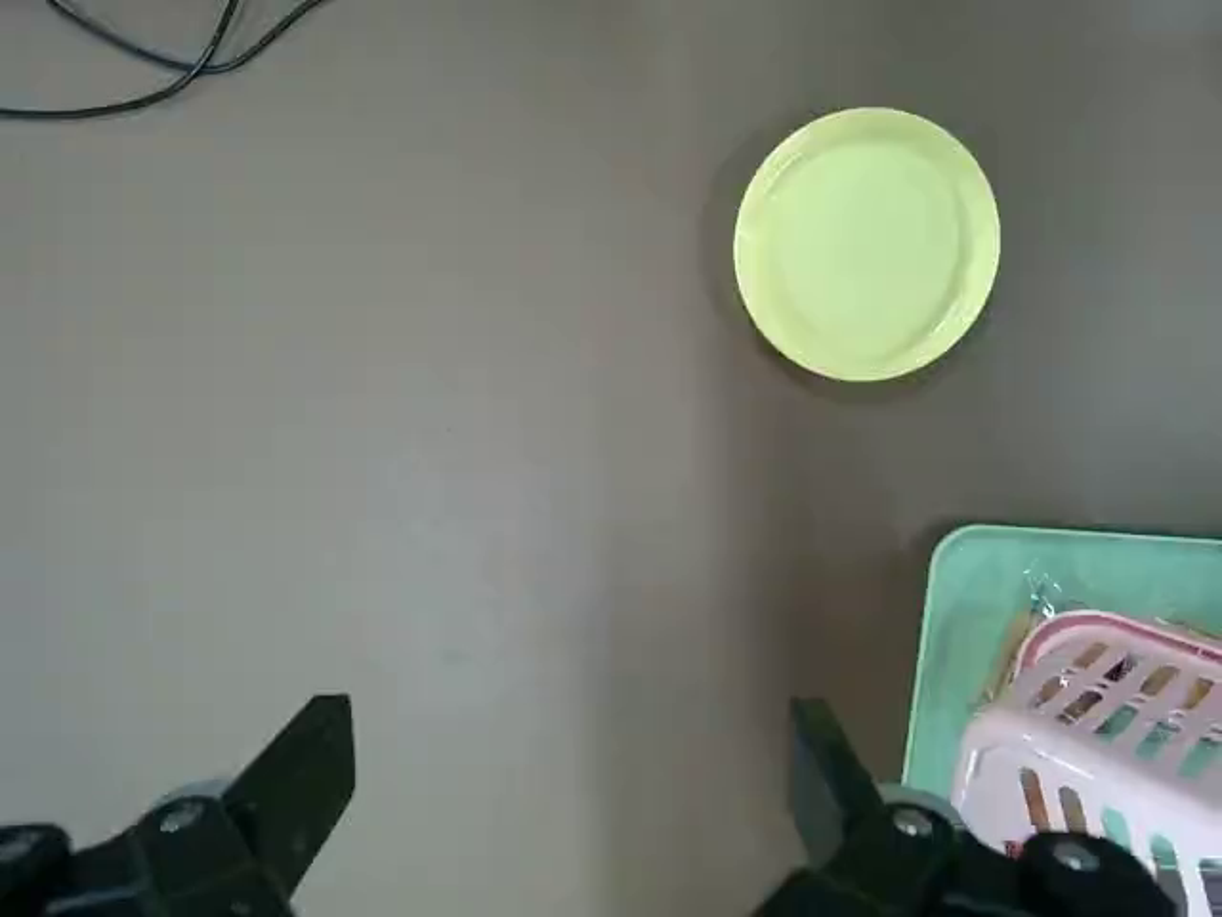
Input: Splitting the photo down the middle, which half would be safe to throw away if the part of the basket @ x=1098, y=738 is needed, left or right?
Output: left
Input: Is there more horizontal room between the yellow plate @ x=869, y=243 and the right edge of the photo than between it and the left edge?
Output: no
